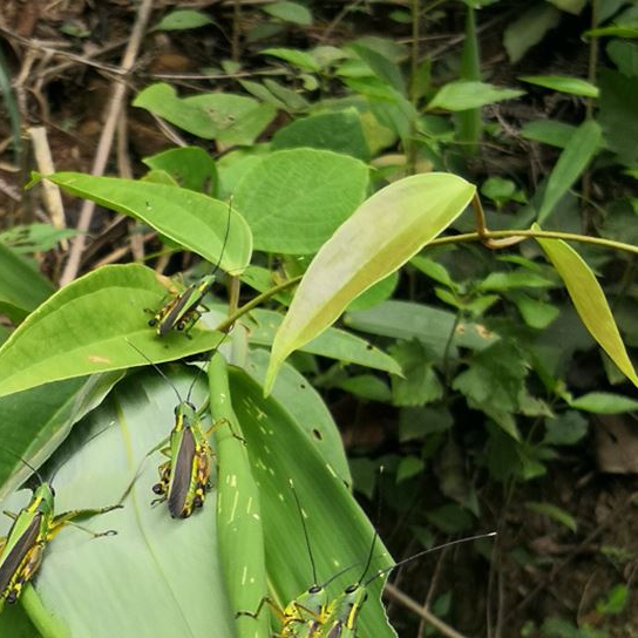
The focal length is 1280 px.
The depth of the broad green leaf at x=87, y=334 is 33.7 centimetres.
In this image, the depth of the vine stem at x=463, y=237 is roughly 33.8 centimetres.
